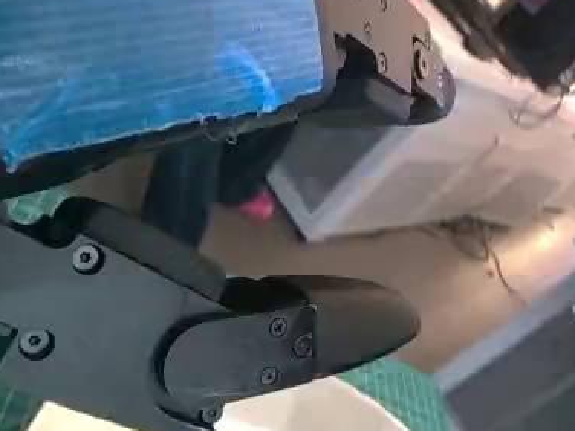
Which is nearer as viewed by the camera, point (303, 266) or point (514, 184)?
point (303, 266)

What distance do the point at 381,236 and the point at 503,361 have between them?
2.930 ft

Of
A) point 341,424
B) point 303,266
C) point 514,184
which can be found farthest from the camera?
point 514,184

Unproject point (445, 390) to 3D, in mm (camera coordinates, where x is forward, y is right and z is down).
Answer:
(1709, 462, 512)

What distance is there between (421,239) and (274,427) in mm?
2366

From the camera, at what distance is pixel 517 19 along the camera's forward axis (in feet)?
6.621

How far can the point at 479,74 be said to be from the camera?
1619 mm

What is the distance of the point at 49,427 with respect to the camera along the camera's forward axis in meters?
0.221

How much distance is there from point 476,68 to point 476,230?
1.703m

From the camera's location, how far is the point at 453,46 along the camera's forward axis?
4.991 ft

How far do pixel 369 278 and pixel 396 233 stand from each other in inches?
18.09

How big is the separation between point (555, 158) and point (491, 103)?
51.65 inches

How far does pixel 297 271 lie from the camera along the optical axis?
188.4 cm

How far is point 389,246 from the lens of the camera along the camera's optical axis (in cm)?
237.6

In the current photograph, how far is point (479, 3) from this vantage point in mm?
2148

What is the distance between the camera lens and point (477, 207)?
295.3 cm

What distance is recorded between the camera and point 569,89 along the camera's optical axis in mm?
2207

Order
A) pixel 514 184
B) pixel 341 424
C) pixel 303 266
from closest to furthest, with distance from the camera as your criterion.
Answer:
pixel 341 424 < pixel 303 266 < pixel 514 184

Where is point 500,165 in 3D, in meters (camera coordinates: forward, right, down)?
(2.524, 0.919, -0.214)

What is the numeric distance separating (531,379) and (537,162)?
5.183ft

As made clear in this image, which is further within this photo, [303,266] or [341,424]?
[303,266]

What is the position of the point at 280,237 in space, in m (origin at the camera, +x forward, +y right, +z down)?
(1.949, -0.019, 0.072)
